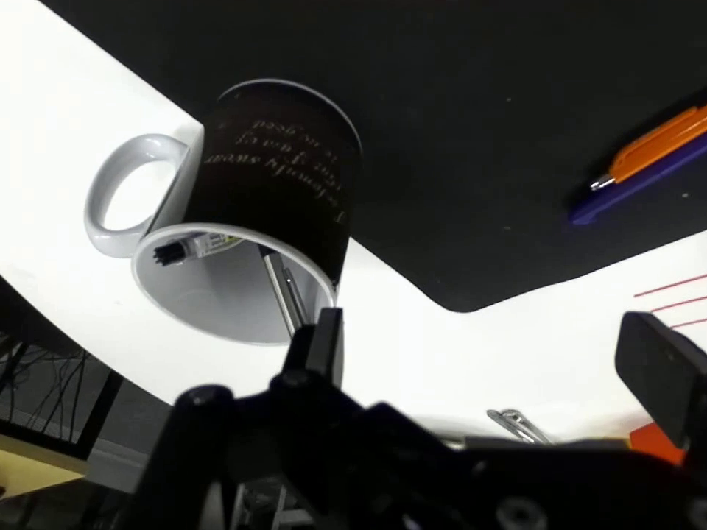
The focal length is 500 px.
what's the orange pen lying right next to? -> a purple-blue pen
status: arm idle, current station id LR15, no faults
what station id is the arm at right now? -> the station id is LR15.
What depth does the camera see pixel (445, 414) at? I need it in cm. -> 54.6
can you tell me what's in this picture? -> a black and white mug with a couple of pen-like things inside, on a white table with a black mat where an orange pen and a purple-blue one lie, with dark gripper parts along the bottom.
